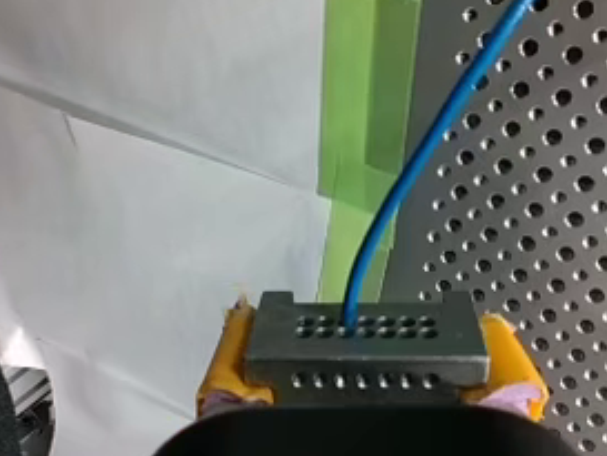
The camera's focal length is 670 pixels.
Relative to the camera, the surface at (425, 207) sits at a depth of 36.7 cm.
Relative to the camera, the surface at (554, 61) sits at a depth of 30.5 cm.
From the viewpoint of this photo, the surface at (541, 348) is 37.4 cm away.
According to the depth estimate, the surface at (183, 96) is 41.4 cm from the camera.
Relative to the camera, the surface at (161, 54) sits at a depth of 40.8 cm.
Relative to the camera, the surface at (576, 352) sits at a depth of 36.7 cm.
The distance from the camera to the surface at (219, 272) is 46.6 cm.
